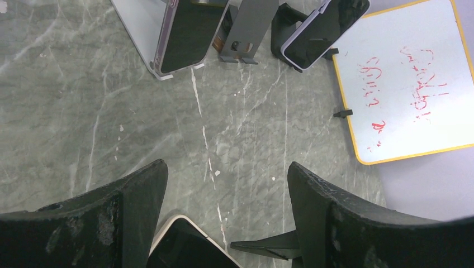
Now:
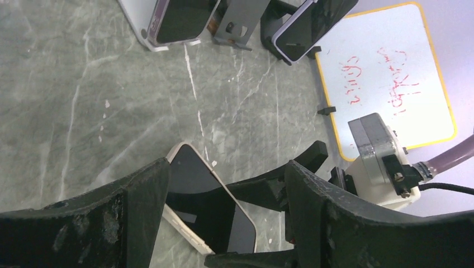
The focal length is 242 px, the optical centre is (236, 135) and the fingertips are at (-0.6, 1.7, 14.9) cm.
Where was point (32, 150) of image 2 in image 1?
[64, 170]
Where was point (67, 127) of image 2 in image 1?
[89, 150]
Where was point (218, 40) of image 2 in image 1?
[223, 58]
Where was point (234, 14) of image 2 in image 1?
[238, 34]
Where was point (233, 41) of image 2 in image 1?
[240, 56]
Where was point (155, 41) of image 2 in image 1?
[160, 72]
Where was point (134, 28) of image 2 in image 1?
[144, 60]
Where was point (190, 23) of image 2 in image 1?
[192, 52]
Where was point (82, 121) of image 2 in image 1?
[101, 144]
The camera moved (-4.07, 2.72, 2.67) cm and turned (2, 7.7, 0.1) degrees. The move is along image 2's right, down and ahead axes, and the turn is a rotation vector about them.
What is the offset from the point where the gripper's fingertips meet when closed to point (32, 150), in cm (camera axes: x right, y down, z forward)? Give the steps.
In image 1: (64, 170)
Lens distortion: small
Corrected for the turn = (64, 170) rotated by (-2, -7.7, -0.1) degrees = (8, 184)
Shift in y = 184 - 150 = 34 px
Pixels from centre = 184 - 135 = 49 px
Depth = (focal length * move down - pixels from centre * move ahead) / shift = (242 * 2.72 - 49 * 2.67) / 34 = (658.24 - 130.83) / 34 = 527.41 / 34 = 15.5 cm
Right of the camera: about -13.3 cm
Down from the camera: about 1.0 cm
Offset = (right, down, depth) - fingertips = (-13.3, 1.0, 15.5) - (-0.6, 1.7, 14.9) = (-12.7, -0.7, 0.6) cm
Between the fingers? no
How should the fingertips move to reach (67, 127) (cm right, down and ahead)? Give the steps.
In image 1: (89, 150)
Lens distortion: small
Corrected for the turn = (89, 150) rotated by (-2, -7.7, -0.1) degrees = (40, 161)
Shift in y = 161 - 127 = 34 px
Pixels from centre = 161 - 135 = 26 px
Depth = (focal length * move down - pixels from centre * move ahead) / shift = (242 * 2.72 - 26 * 2.67) / 34 = (658.24 - 69.42) / 34 = 588.82 / 34 = 17.3 cm
Right of the camera = (x - centre x) * depth / focal length = (67 - 236) * 17.3 / 242 = -12.1 cm
Down from the camera = (y - centre y) * depth / focal length = (127 - 135) * 17.3 / 242 = -0.6 cm
Offset = (right, down, depth) - fingertips = (-12.1, -0.6, 17.3) - (-0.6, 1.7, 14.9) = (-11.5, -2.3, 2.4) cm
Between the fingers? no
